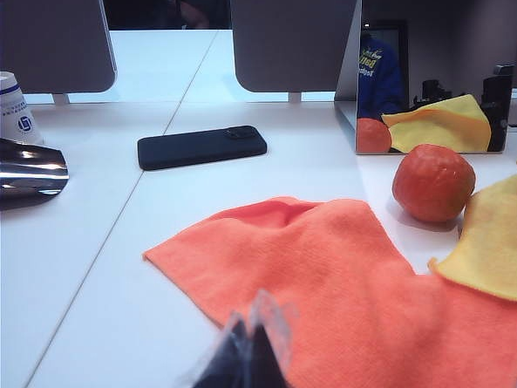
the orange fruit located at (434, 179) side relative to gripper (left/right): right
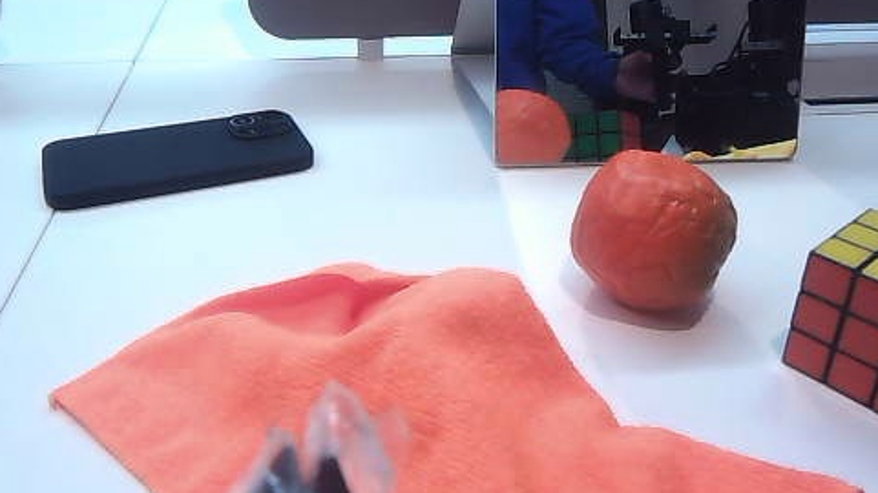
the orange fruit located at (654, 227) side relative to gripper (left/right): right
